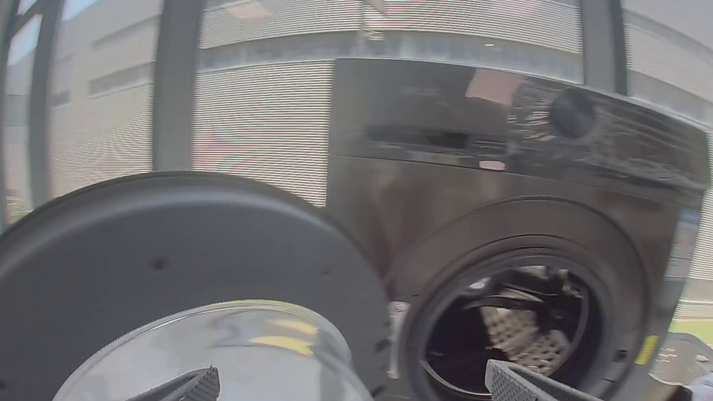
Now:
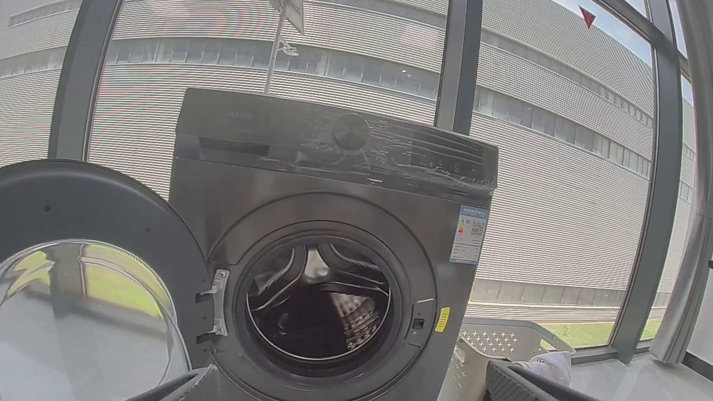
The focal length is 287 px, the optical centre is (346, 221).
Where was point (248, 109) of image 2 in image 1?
[434, 84]
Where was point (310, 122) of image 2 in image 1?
[521, 101]
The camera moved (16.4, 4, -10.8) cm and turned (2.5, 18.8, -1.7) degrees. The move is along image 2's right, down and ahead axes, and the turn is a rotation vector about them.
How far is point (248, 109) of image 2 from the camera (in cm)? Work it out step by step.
Same point in image 1: (434, 84)
Lens distortion: too large to triangulate
Depth by eye ≈ 44.8 cm
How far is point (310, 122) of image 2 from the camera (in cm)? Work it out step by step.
Same point in image 1: (521, 101)
Lens distortion: too large to triangulate
Depth by eye ≈ 46.2 cm
